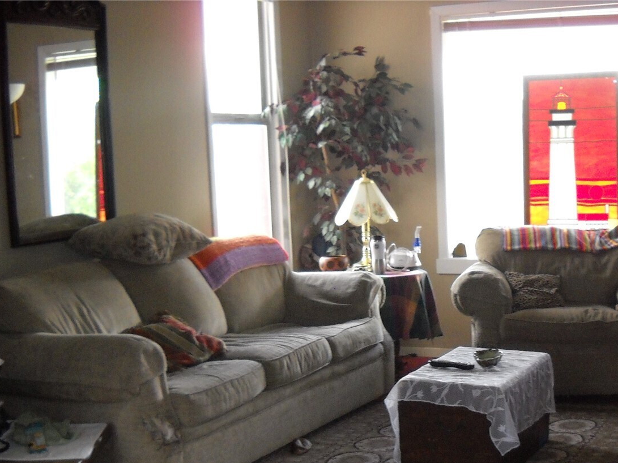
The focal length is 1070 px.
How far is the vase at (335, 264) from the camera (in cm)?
592.0
